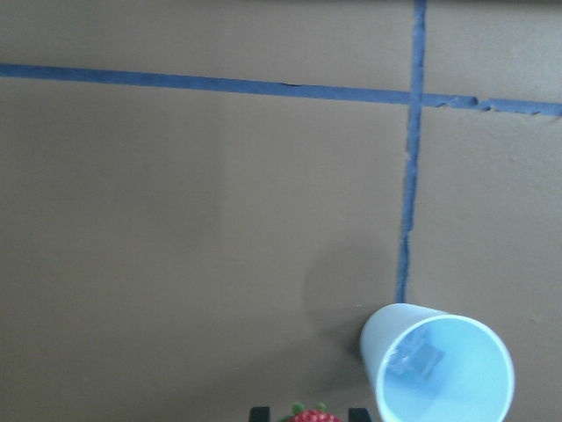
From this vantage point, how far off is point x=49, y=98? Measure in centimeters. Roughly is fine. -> 30 centimeters.
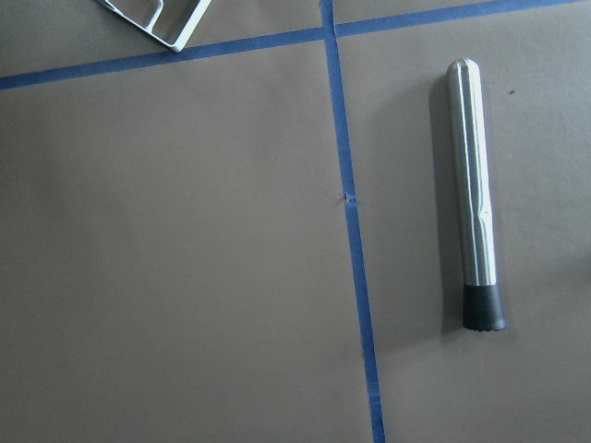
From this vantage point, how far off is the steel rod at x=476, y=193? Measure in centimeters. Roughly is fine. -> 33 centimeters.
